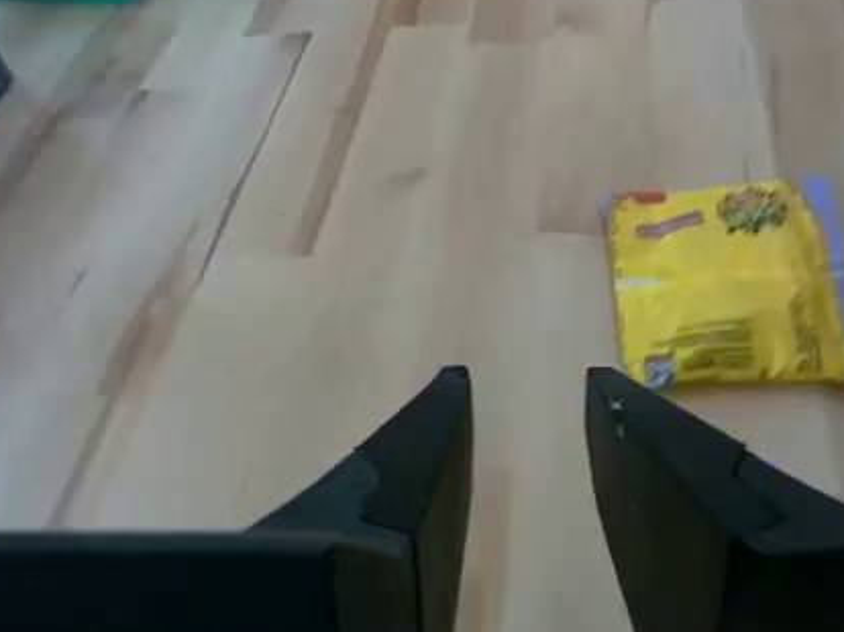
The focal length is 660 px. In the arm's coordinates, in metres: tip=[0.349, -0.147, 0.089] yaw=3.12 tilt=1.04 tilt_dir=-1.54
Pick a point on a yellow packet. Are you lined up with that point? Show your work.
Yellow packet: at (734, 292)
Going straight down, the gripper lands at: (537, 560)
Offset right in the image ≈ 0.066 m
Offset up in the image ≈ 0.071 m
Image right, in the arm's axes = (cos(yaw), sin(yaw)) = (cos(3.12), sin(3.12)) = (-1.000, 0.022)
Image up, in the arm's axes = (-sin(yaw), cos(yaw)) = (-0.022, -1.000)
Move = offset right * image right + offset up * image up = 0.066 * (-1.000, 0.022) + 0.071 * (-0.022, -1.000) = (-0.068, -0.070) m
New position = tip + move = (0.349, -0.147) + (-0.068, -0.070) = (0.281, -0.217) m
Distance to move = sqrt((-0.068)^2 + (-0.070)^2) = 0.098 m
Lined up (within 0.02 m)? 0.098 >= 0.02, so no
